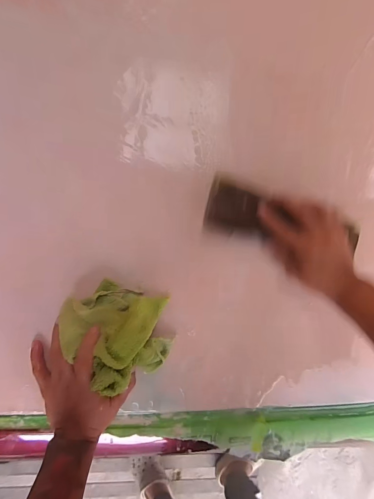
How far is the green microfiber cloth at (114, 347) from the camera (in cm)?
35.8
